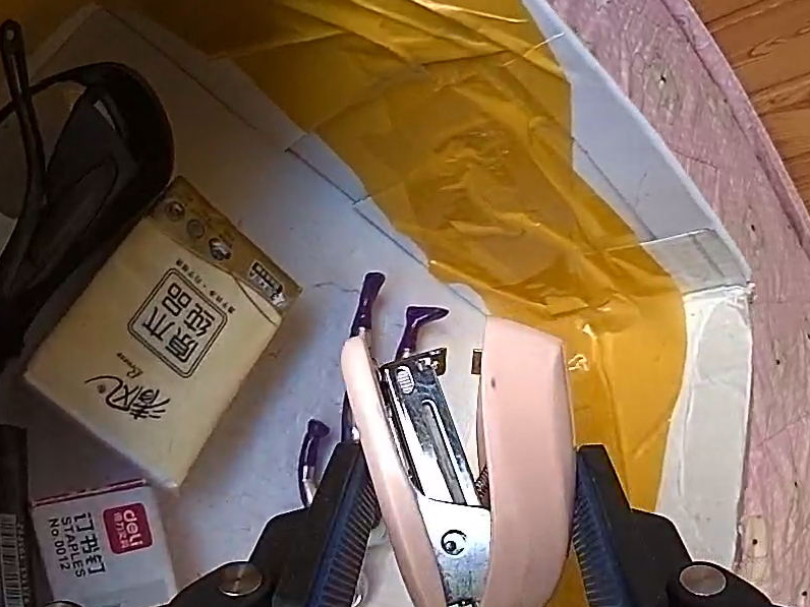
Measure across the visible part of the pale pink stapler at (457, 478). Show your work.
Real size ≈ 3.6 cm
Opposite edges: (375, 490), (574, 463)
Apparent size = √((574 - 375)² + (490 - 463)²) = 201 px
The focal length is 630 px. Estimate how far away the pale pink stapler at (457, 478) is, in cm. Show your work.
Distance from the camera = focal length × real size / apparent size = 630 × 3.6 / 201 = 11.3 cm
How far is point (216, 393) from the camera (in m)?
0.162
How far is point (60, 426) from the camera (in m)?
0.146
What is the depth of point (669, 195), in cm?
18.4
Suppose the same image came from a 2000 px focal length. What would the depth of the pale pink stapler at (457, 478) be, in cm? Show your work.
Distance from the camera = focal length × real size / apparent size = 2000 × 3.6 / 201 = 35.8 cm
